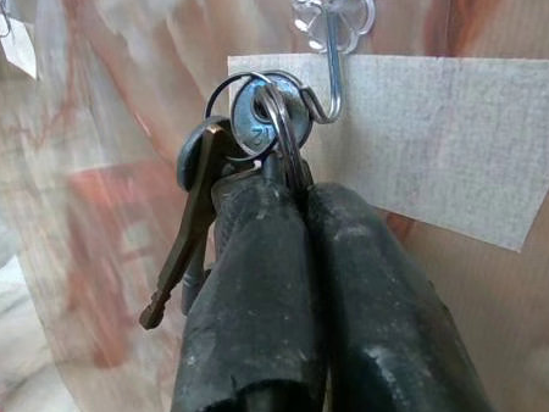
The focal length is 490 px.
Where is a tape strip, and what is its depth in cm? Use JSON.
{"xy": [453, 143], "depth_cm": 9.4}
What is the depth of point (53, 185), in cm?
37.8
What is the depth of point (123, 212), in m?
0.261
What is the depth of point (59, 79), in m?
0.277
